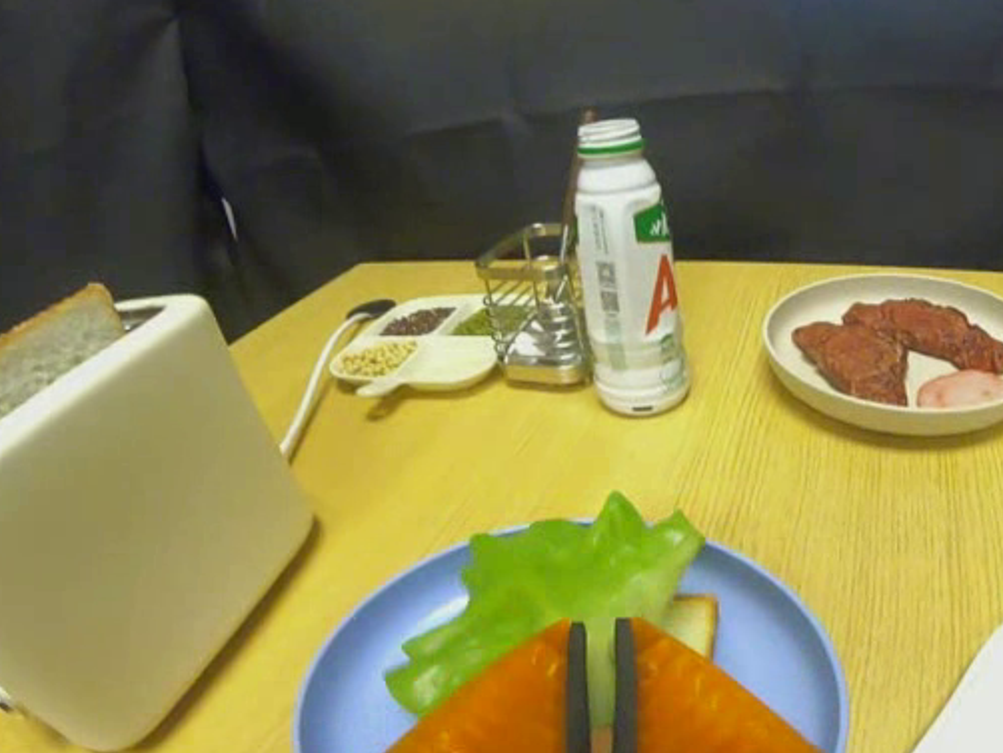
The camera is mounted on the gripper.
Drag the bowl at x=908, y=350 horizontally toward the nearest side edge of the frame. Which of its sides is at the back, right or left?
left
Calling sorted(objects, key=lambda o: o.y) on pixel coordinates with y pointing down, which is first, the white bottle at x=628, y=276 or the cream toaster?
the white bottle
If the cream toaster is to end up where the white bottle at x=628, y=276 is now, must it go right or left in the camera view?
right
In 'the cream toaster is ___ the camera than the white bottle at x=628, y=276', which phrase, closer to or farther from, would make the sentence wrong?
farther from
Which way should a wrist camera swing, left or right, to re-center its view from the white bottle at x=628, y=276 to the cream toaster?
left
